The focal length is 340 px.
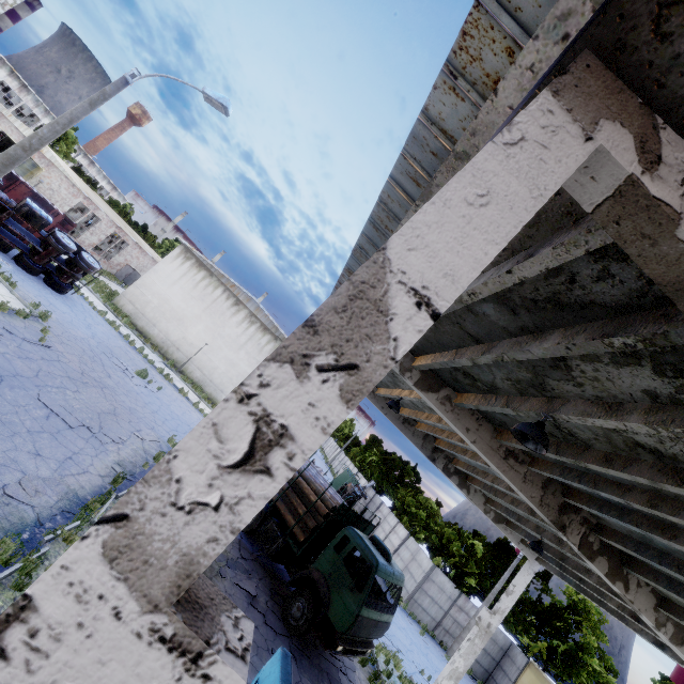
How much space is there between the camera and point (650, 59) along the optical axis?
168cm

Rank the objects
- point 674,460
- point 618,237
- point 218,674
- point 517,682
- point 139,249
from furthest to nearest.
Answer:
point 139,249
point 517,682
point 674,460
point 618,237
point 218,674

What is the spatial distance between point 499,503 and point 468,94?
50.6 feet

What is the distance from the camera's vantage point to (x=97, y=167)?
2771 inches

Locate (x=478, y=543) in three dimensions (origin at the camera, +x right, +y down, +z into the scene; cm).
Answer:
(1113, 1646, 2794)

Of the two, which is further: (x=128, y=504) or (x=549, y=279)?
(x=549, y=279)

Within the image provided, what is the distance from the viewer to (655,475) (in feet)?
14.5

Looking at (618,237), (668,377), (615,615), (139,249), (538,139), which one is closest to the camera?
(538,139)

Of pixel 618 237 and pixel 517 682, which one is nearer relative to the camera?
pixel 618 237

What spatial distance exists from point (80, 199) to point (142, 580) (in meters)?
40.2

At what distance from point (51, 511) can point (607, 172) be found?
35.9 feet

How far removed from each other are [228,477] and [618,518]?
27.3ft

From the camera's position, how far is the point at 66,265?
67.2 feet

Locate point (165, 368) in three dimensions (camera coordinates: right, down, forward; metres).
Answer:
(-13.66, 2.02, 26.41)

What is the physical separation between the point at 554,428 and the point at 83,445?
500 inches

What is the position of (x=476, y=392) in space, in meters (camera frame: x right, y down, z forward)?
(2.78, 1.05, 7.09)

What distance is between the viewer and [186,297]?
29.8 metres

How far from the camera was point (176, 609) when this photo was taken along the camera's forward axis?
47.1 inches

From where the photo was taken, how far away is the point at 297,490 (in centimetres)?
1422

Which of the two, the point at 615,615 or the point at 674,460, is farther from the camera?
the point at 615,615

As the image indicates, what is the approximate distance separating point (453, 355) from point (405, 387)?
540 centimetres

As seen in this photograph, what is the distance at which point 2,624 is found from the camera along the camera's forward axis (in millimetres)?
1094

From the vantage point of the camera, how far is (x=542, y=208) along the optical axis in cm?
273
